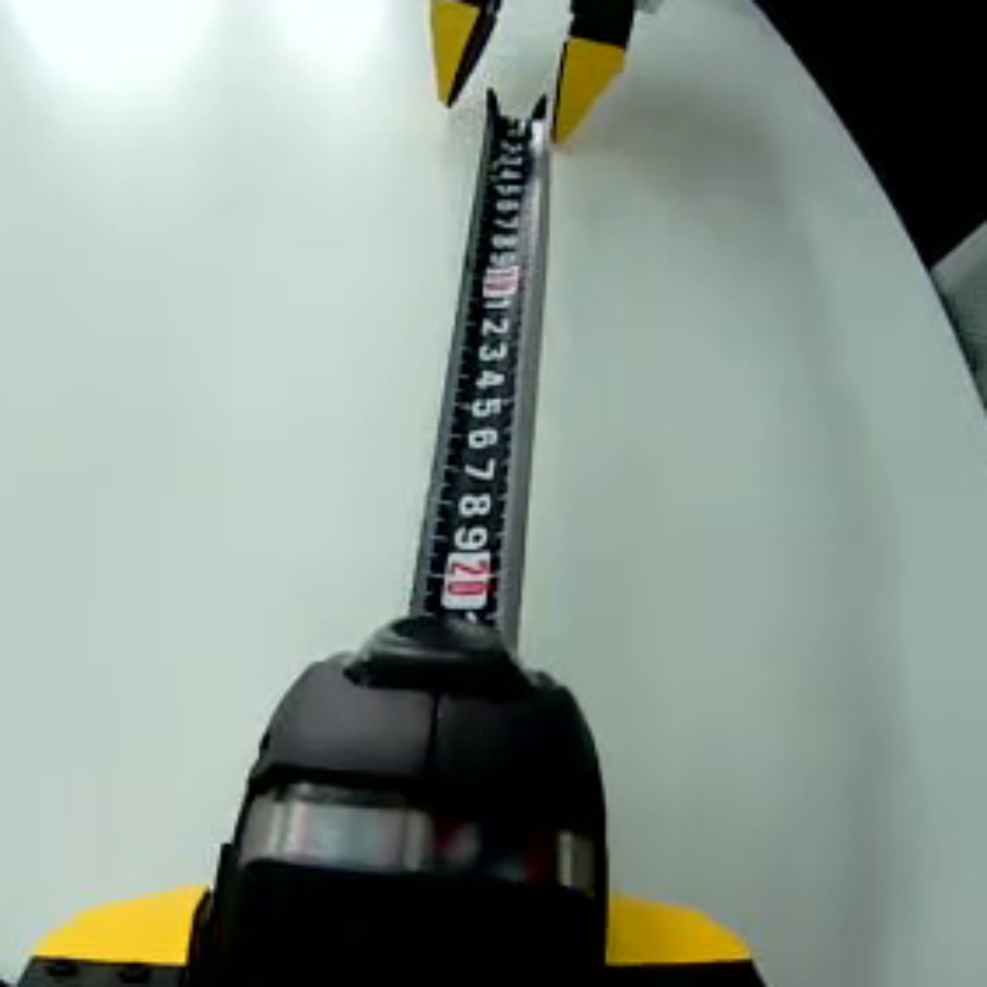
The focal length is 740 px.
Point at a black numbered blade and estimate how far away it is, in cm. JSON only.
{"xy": [474, 512], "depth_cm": 17.6}
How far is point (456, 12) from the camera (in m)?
0.228
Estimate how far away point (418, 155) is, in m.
0.259
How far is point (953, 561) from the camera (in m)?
0.184
